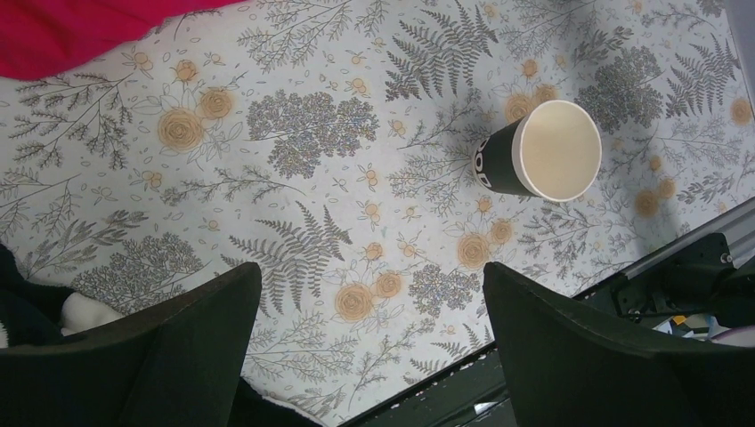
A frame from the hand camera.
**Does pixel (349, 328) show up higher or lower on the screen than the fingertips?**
In the picture, pixel (349, 328) appears lower than the fingertips.

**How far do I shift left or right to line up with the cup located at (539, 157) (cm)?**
I'd say 16.0 centimeters to the right.

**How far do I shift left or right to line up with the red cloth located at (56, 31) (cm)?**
I'd say 25.5 centimeters to the left.

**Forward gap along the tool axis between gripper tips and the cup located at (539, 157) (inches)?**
8.1 inches.

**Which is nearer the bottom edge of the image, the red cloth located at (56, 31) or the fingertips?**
The fingertips are closer to the bottom edge than the red cloth located at (56, 31).

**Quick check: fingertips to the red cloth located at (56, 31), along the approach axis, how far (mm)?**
Roughly 225 millimeters.

